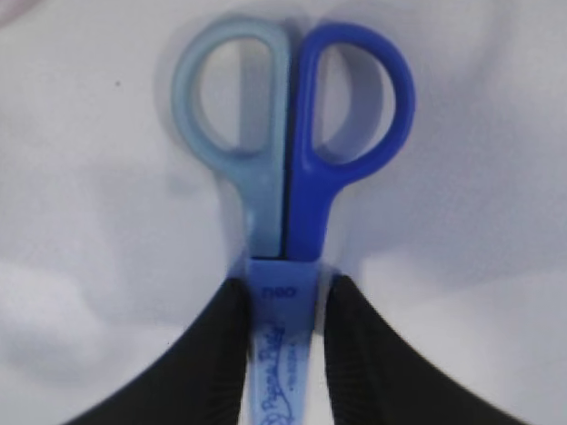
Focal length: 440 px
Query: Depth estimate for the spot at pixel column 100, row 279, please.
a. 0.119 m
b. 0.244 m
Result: a.
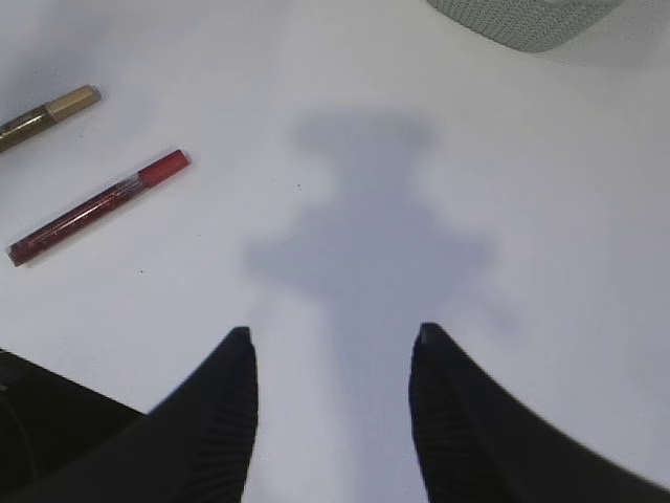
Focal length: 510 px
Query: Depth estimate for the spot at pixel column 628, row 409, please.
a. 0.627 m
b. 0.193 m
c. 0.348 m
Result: c.
